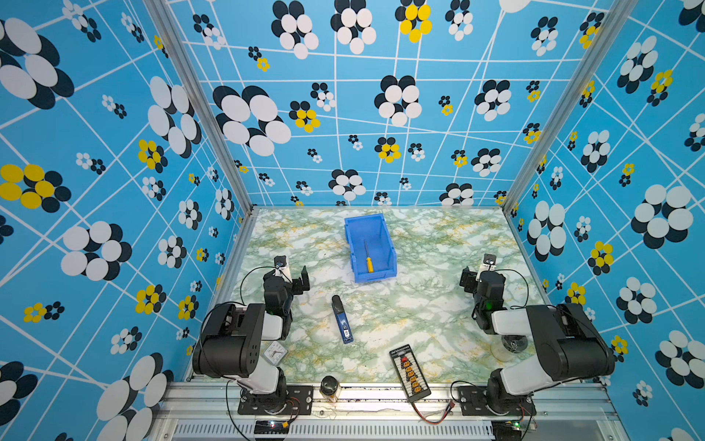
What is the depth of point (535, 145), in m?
1.01
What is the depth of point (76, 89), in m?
0.52
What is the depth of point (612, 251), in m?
0.75
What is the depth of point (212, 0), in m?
0.70
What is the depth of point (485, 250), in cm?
107.2
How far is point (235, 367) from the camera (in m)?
0.45
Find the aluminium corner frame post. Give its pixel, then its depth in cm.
(158, 9), 69.0 cm
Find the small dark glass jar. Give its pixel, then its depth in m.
(329, 386), 0.678 m
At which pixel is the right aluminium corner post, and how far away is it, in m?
(621, 11), 0.687 m
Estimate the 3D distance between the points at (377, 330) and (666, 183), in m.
0.81
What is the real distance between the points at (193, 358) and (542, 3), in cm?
113.0
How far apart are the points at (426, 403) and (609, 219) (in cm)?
72.6
